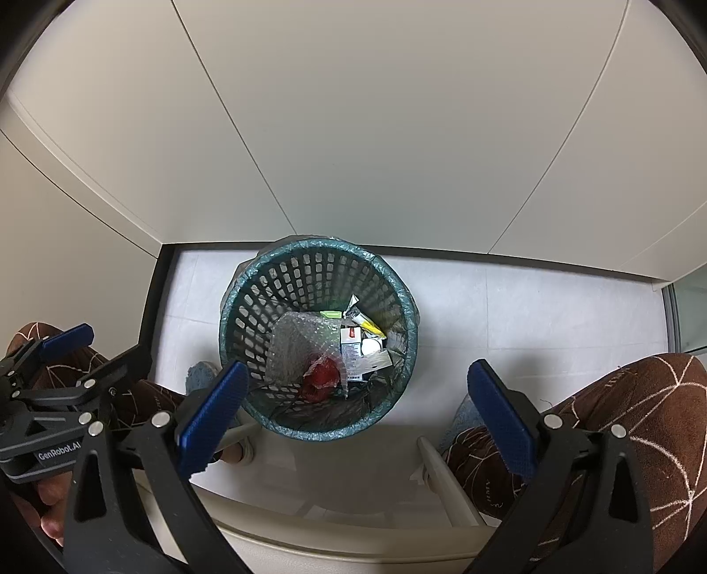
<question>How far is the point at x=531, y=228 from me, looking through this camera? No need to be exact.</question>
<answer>39 centimeters</answer>
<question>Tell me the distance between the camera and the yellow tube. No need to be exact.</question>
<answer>50 centimeters</answer>
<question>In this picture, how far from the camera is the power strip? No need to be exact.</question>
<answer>not in view</answer>
